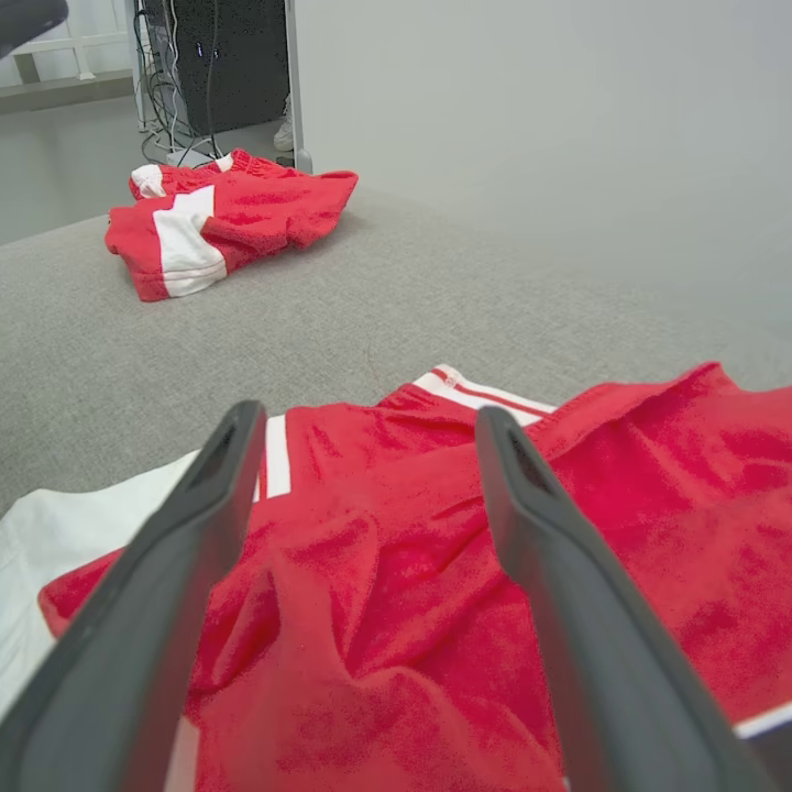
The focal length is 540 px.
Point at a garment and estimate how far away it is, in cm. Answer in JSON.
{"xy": [182, 227], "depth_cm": 34.1}
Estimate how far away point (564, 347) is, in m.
0.301
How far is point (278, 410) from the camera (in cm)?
25.6
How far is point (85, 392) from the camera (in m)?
0.277
